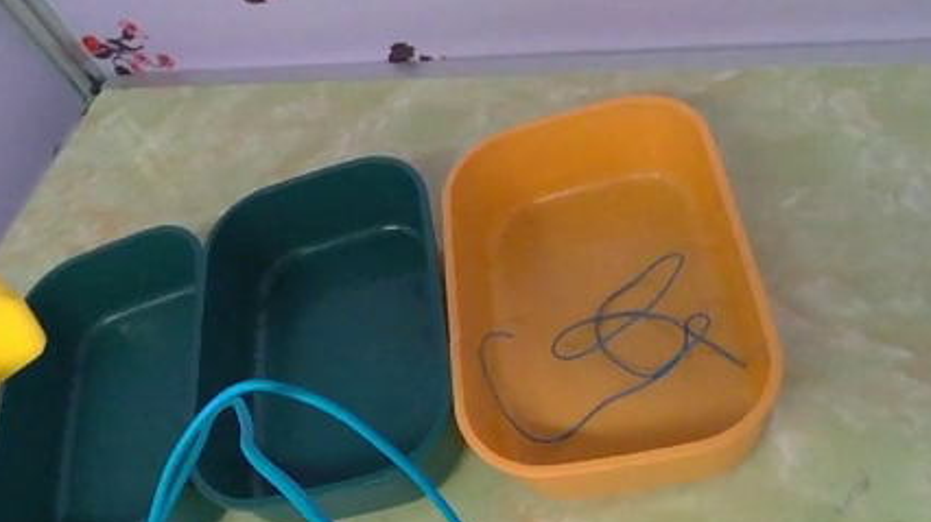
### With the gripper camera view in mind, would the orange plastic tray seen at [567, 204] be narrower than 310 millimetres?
Yes.

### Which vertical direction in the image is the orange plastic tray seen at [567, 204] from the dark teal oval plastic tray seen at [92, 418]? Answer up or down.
Up.

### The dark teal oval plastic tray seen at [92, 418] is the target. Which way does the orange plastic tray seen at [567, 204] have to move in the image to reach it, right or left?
Left.

